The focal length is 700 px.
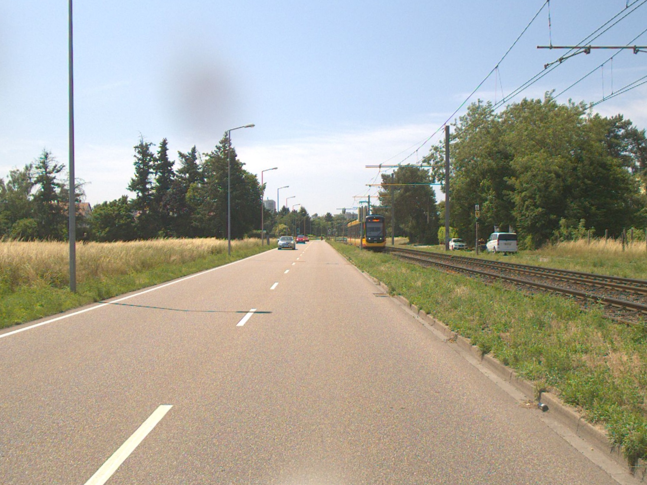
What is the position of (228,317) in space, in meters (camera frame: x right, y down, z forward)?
(-1.85, 1.39, 13.63)

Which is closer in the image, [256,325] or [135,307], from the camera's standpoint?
[256,325]

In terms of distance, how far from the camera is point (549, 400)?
649 centimetres

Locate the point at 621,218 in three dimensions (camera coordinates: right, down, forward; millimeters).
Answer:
(24919, -1930, 58207)

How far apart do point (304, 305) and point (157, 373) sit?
828cm

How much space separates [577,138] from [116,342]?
52206 millimetres

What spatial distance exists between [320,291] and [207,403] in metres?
13.7

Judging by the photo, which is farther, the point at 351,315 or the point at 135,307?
the point at 135,307

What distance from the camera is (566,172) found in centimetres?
5922

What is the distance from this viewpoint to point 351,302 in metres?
17.1

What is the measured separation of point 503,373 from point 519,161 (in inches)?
2050

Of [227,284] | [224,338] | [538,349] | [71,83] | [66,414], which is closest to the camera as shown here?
[66,414]

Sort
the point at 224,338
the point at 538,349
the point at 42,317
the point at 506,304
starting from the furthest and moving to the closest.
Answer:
the point at 42,317 → the point at 506,304 → the point at 224,338 → the point at 538,349

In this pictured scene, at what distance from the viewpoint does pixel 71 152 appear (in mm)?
17398

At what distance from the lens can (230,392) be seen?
6963 mm

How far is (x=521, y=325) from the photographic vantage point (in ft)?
29.5

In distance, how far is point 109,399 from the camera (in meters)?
6.65

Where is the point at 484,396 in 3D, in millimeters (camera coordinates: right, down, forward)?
(1576, 1439, 6827)

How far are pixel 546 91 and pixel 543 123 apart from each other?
5.74 meters

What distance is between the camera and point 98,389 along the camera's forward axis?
7108mm

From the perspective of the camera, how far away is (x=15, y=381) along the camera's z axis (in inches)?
292

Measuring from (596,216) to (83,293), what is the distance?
47840mm

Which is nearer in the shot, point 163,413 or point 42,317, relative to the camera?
point 163,413
